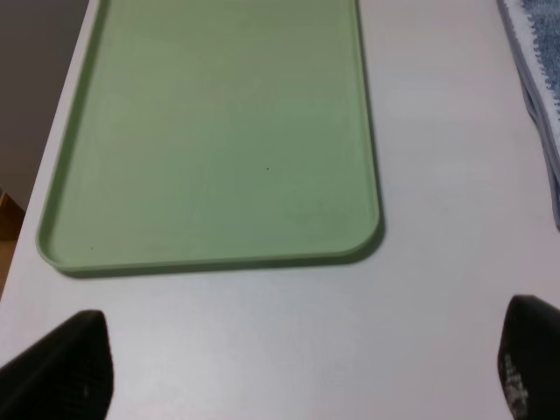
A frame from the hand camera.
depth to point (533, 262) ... 15 in
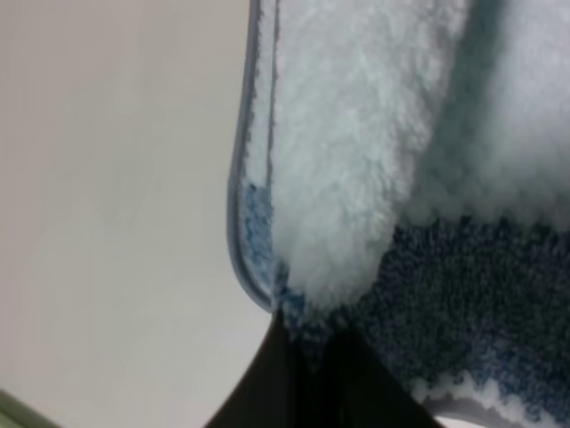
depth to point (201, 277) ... 10 in
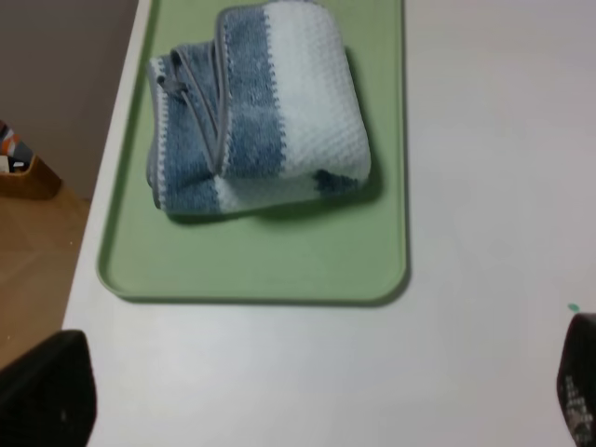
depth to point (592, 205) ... 19 in
